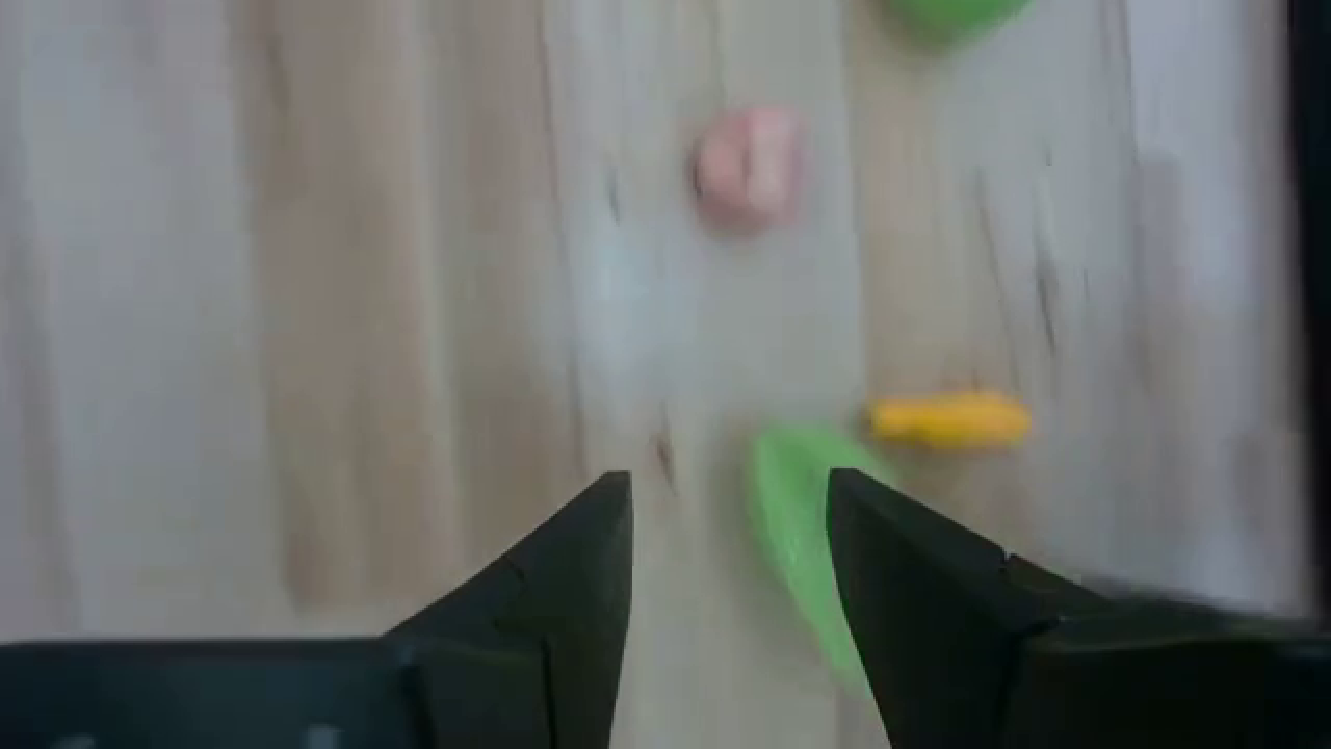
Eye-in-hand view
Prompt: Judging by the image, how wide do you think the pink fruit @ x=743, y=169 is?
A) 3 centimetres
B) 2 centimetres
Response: A) 3 centimetres

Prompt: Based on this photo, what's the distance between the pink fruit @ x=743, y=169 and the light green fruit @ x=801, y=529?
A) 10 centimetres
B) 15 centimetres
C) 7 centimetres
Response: A) 10 centimetres

